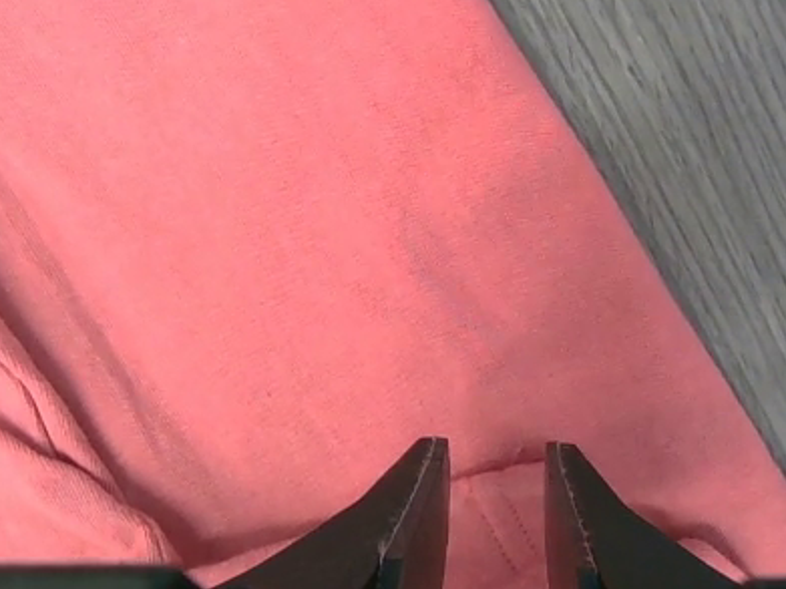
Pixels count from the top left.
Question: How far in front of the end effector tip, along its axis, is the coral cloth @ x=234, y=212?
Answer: Approx. 1.7 in

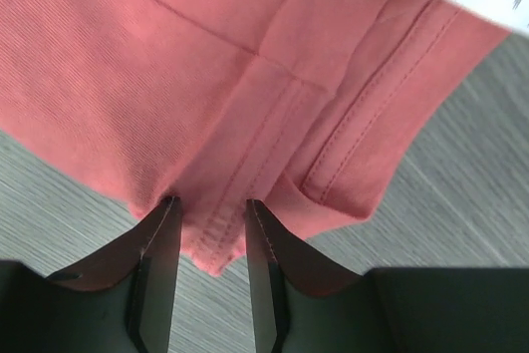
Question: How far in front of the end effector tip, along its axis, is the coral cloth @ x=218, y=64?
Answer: Approx. 1.1 in

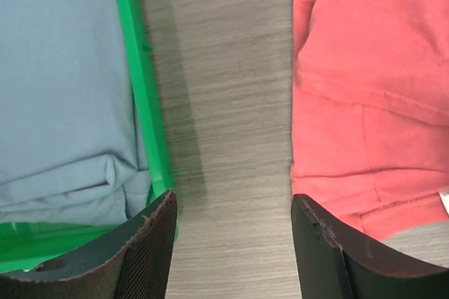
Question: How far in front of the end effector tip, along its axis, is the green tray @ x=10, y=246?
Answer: Approx. 3.3 in

